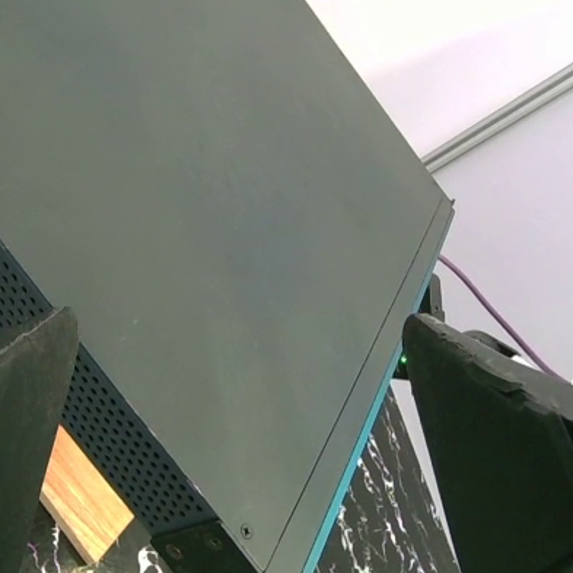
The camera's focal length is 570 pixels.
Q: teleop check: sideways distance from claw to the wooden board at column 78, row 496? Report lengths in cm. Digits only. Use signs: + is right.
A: -14.3
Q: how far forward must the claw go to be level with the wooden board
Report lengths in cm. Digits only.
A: 7.1
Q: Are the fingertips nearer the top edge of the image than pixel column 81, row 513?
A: yes
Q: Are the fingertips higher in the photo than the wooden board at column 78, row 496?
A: yes
